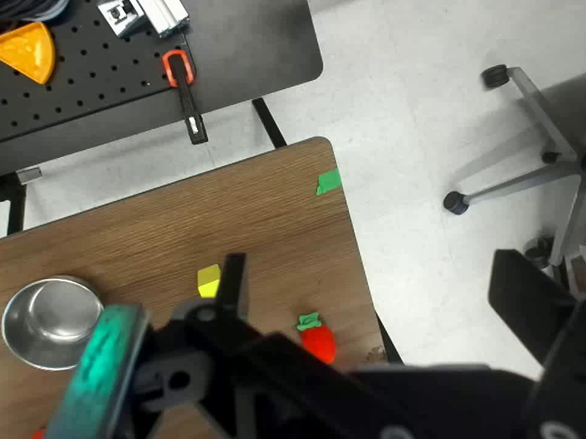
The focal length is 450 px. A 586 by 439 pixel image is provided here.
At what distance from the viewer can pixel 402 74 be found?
1321 mm

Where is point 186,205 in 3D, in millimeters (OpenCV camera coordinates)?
(-139, -19, 585)

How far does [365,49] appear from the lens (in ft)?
4.21

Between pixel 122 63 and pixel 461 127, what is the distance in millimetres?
1142

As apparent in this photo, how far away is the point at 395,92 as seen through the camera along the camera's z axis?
1332 millimetres

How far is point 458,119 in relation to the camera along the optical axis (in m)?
1.39

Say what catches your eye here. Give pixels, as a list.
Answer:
- pepper [39, 434]

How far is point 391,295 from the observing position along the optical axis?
1.50 metres

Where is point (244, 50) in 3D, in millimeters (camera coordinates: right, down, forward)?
(-59, -207, 549)

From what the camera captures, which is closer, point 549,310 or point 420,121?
point 549,310

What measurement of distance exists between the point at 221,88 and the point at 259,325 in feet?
1.08

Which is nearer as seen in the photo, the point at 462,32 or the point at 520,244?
the point at 462,32

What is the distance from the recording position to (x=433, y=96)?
4.451 feet

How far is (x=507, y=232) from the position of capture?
1.52m

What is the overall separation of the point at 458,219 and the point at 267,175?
41.48 inches

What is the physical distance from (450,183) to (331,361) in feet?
3.19

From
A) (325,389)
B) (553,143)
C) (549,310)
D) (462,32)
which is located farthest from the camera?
(553,143)

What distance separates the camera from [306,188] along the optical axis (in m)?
0.61
